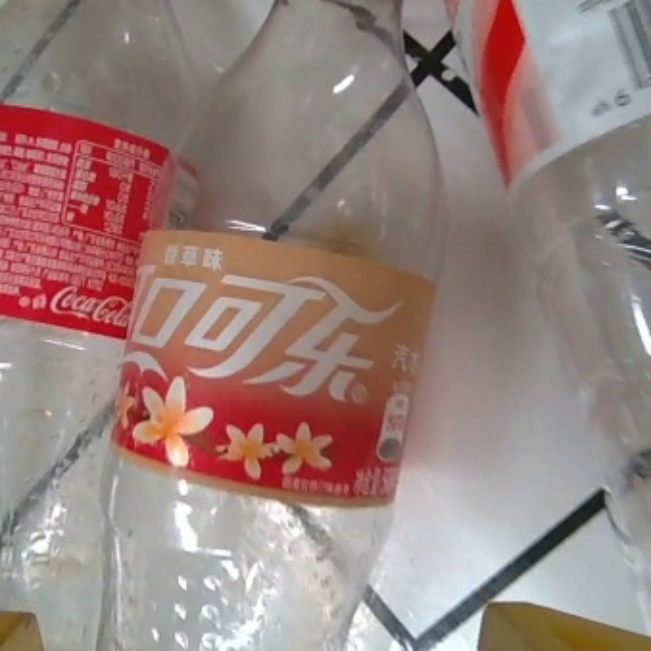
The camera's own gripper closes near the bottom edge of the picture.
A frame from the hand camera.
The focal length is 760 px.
The Euclidean distance from the gripper fingertips to the flower-labelled bottle near x=271, y=381 is 5.2 centimeters.
